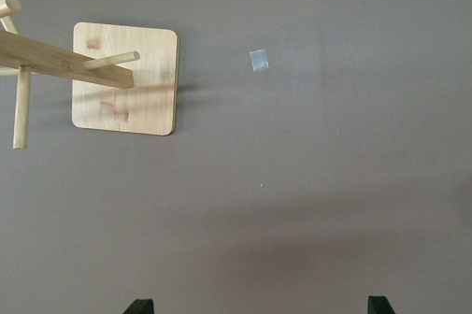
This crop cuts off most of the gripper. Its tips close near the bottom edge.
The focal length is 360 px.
[request] Check whether the small pale scrap near (259, 60) sits less than 30in away from the jaw tips.
[reply] Yes
